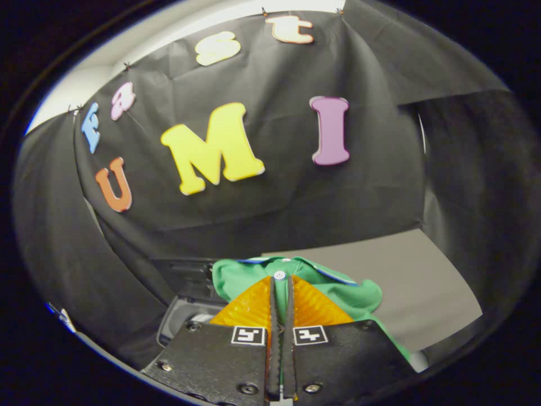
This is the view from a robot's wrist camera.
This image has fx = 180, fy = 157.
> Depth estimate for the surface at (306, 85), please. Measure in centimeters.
49.5 centimeters
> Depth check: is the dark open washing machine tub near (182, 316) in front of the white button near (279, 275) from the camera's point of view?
Nope
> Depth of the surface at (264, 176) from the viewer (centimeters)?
64.8 centimeters
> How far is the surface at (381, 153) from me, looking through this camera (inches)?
21.5 inches
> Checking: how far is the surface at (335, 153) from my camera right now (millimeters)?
599 millimeters
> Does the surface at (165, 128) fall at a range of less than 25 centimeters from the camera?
Nope
